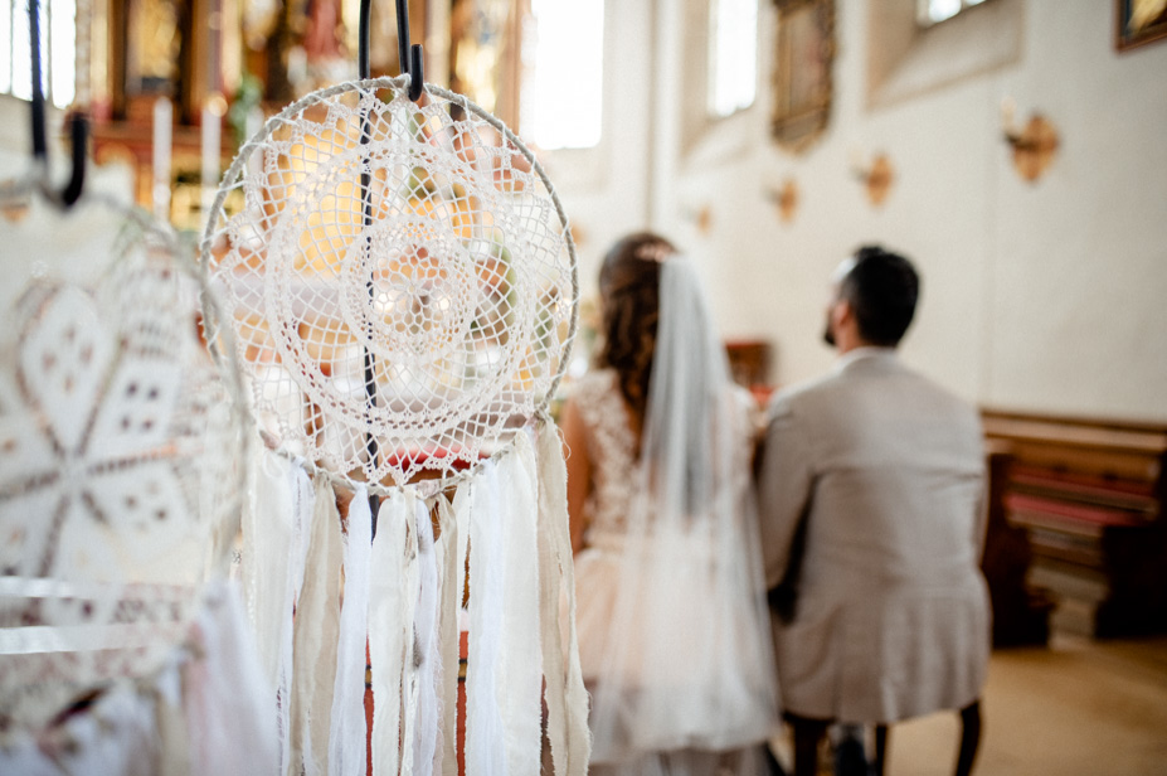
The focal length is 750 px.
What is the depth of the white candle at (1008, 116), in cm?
443.8
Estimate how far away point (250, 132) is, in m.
3.936
